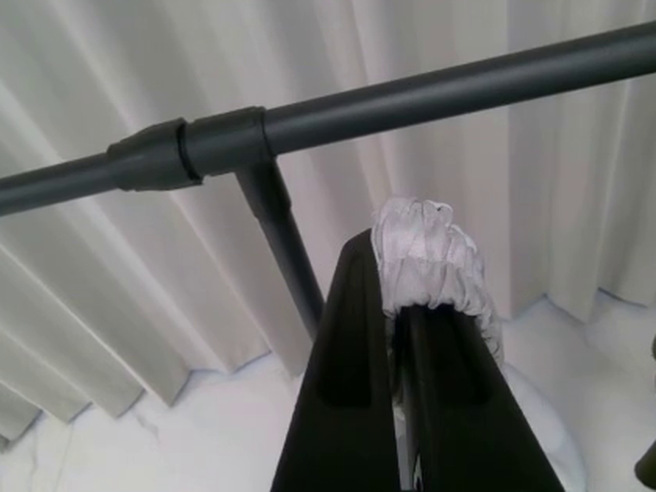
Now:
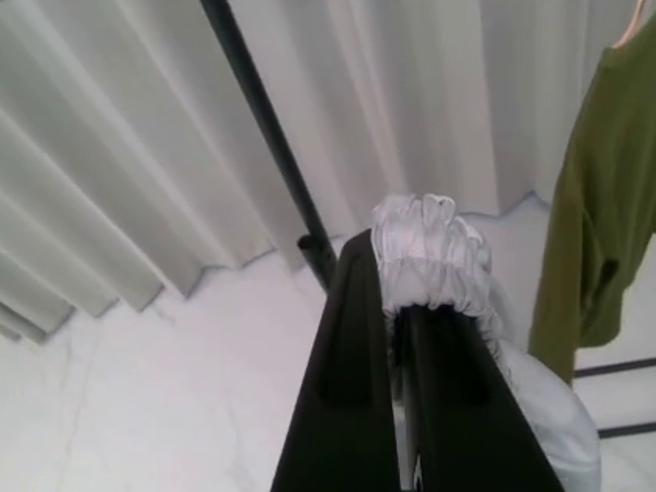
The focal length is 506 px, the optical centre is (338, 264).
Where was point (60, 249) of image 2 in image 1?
[31, 355]
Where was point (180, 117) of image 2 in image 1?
[178, 225]
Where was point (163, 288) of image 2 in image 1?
[144, 393]
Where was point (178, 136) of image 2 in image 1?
[175, 243]
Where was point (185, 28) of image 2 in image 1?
hidden
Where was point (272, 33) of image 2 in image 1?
hidden
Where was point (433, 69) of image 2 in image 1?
[454, 183]
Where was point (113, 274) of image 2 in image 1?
[90, 380]
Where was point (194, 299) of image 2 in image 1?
[179, 404]
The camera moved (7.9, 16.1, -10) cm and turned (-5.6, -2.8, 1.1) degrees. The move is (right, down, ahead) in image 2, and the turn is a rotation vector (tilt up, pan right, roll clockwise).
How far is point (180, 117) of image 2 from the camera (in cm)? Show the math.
In image 1: (178, 225)
Lens distortion: small
Corrected for the turn = (178, 225) rotated by (5.6, 2.8, -1.1) degrees = (202, 178)
Disparity in y = 178 − 117 = 61 px
Pixels from centre = 178 − 264 = -86 px
Depth = (focal length × move down − pixels from centre × move ahead) / disparity = (506 × 16.1 − (-86) × (-10)) / 61 = (8146.6 − 860) / 61 = 7286.6 / 61 = 119.5 cm
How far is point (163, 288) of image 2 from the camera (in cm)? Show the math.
In image 1: (144, 393)
Lens distortion: small
Corrected for the turn = (144, 393) rotated by (5.6, 2.8, -1.1) degrees = (177, 343)
Disparity in y = 343 − 288 = 55 px
Pixels from centre = 343 − 264 = 79 px
Depth = (focal length × move down − pixels from centre × move ahead) / disparity = (506 × 16.1 − 79 × (-10)) / 55 = (8146.6 − (-790)) / 55 = 8936.6 / 55 = 162.5 cm
